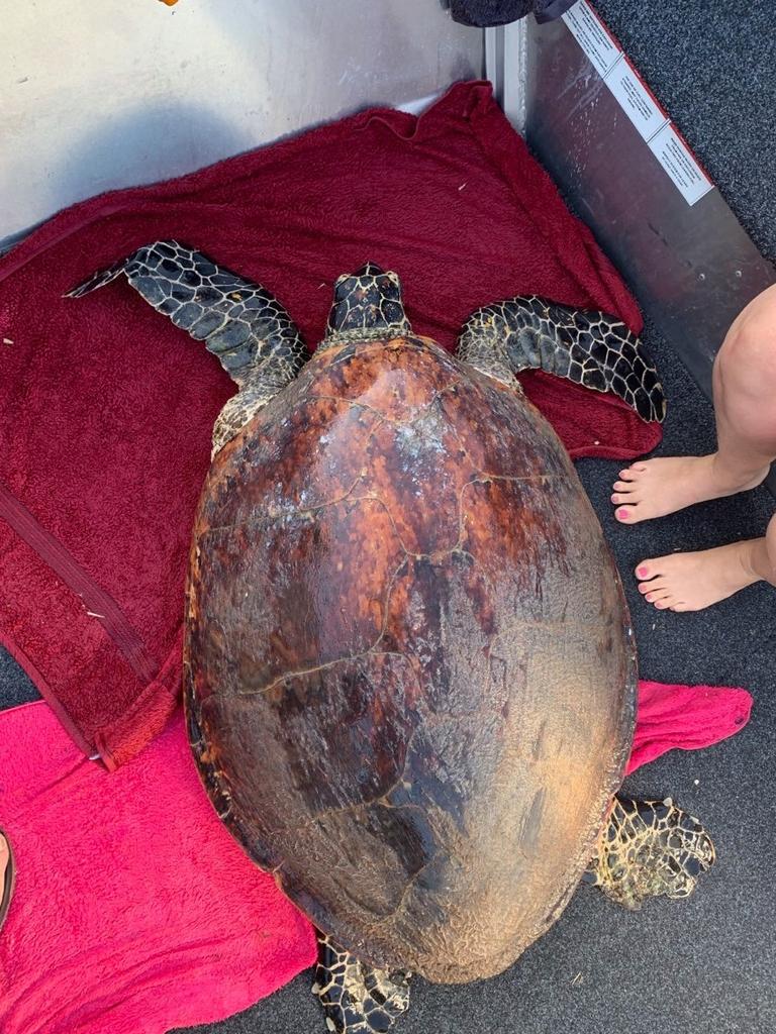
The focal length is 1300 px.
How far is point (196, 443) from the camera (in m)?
2.098
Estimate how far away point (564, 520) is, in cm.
172.1
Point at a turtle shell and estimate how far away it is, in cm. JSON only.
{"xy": [407, 656], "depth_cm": 159.3}
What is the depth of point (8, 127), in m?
1.896
